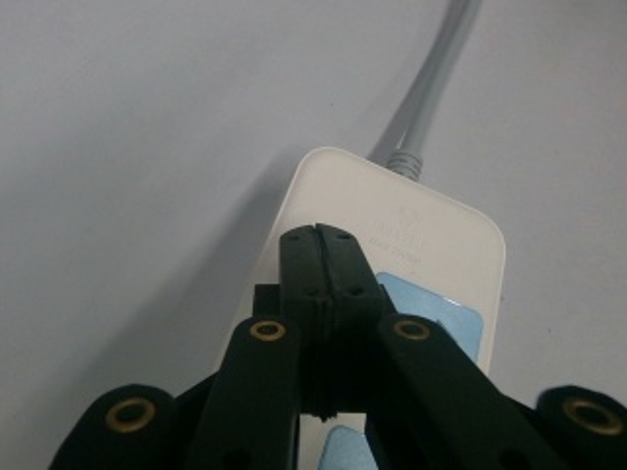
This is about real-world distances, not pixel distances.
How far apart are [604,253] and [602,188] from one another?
0.03 metres

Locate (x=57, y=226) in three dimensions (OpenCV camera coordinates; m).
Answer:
(-0.083, -0.003, 0.131)

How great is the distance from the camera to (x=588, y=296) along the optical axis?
0.589 ft

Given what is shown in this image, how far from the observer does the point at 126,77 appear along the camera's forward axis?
15.4 cm

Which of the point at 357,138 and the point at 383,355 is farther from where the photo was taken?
the point at 357,138

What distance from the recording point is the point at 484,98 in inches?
7.91

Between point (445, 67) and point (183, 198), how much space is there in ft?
0.45

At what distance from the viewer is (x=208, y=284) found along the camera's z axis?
0.454ft

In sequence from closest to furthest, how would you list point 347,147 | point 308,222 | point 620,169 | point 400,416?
point 400,416 < point 308,222 < point 347,147 < point 620,169

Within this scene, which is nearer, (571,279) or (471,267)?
(471,267)

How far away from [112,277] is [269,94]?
0.09 metres

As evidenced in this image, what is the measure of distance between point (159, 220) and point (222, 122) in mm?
46

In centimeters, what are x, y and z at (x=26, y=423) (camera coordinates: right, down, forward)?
(-8.1, 5.3, 11.2)

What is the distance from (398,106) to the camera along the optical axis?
185mm

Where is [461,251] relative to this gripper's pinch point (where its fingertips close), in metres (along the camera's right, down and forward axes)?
(0.046, -0.002, 0.021)

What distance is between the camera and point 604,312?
17.9cm

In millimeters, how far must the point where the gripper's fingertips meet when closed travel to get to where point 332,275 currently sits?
29

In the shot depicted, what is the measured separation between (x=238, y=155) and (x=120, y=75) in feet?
0.18

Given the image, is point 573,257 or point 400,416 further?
point 573,257

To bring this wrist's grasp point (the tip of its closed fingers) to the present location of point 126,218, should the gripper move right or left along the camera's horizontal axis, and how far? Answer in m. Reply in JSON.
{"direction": "left", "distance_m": 0.062}

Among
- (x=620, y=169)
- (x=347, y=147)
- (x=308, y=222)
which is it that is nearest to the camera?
(x=308, y=222)

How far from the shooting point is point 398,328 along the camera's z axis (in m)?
0.07

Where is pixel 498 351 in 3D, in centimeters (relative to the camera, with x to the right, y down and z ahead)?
(6.7, 4.2, 16.0)

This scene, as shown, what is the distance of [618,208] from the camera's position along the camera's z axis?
20.0 cm

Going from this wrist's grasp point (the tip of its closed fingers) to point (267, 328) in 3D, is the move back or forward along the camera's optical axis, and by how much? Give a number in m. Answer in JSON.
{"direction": "back", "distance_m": 0.040}

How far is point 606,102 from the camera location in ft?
0.73

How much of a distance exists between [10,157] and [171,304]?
0.242 ft
